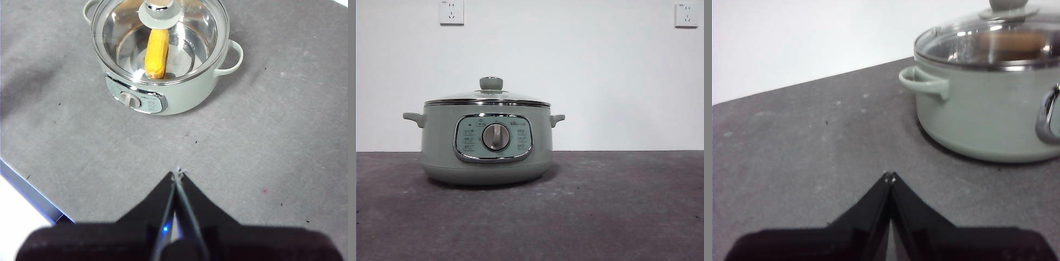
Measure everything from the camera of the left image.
- Could you estimate how far the seated lid at 159,38 is from the camera?
- 47.0cm
- Does pixel 311,56 appear closer to the camera than pixel 114,18 in this picture? True or false?
- False
- What is the Euclidean distance between the seated lid at 159,38 and pixel 177,63?
- 7.8cm
- Quick one: pixel 276,194 nearer the lens than pixel 177,63? True or false?
- True
- What's the range from the camera to pixel 179,61?
- 53.4cm
